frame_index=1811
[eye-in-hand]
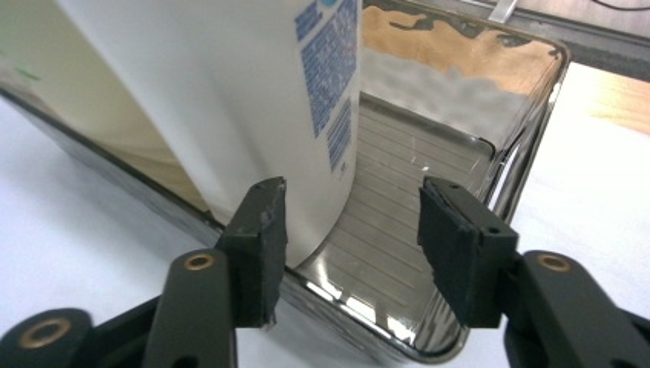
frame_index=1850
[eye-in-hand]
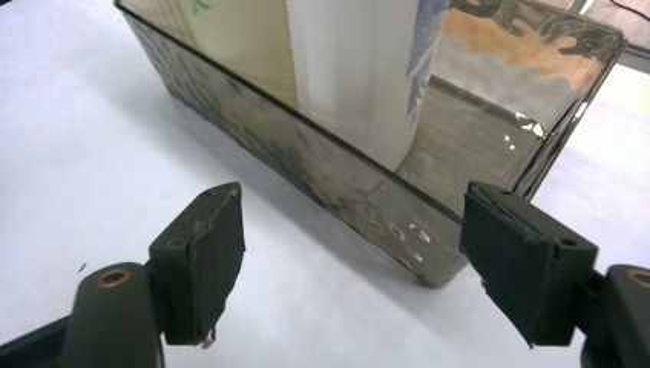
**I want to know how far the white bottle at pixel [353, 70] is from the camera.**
about 0.127 m

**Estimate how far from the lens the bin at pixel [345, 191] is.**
about 0.168 m

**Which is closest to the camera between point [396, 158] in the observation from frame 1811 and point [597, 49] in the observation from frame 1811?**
point [396, 158] in the observation from frame 1811

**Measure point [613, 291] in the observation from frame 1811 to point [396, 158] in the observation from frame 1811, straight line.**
about 0.130 m

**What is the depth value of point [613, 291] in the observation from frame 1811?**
about 0.166 m

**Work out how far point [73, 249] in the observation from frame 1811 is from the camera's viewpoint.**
about 0.192 m

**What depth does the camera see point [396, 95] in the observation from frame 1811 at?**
about 0.230 m

